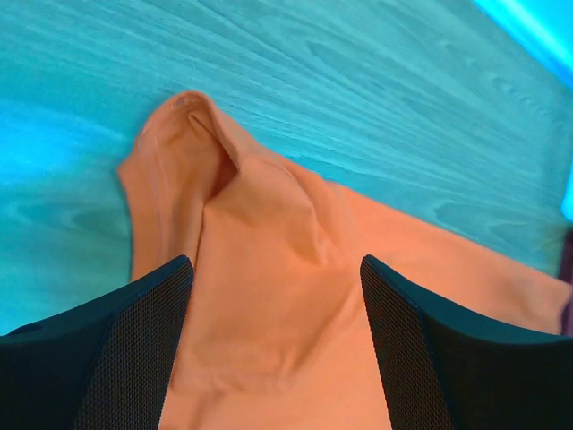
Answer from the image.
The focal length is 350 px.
Identify the one closer to the camera: point column 551, row 20 or point column 69, row 248.
Options: point column 69, row 248 | point column 551, row 20
point column 69, row 248
Please report the distance between the lens and point column 146, row 318.
Options: 102 millimeters | 64 millimeters
102 millimeters
Distance from camera to point column 309, row 30 minus distance to point column 108, row 144: what is it?
Options: 9 millimeters | 34 millimeters | 65 millimeters | 18 millimeters
65 millimeters
At what distance from the camera does point column 504, row 226 appear?
Options: 320 millimeters | 157 millimeters | 224 millimeters | 457 millimeters
457 millimeters
How far away from the viewer does point column 167, row 208 sit?
Options: 241 millimeters | 453 millimeters | 851 millimeters | 128 millimeters
241 millimeters
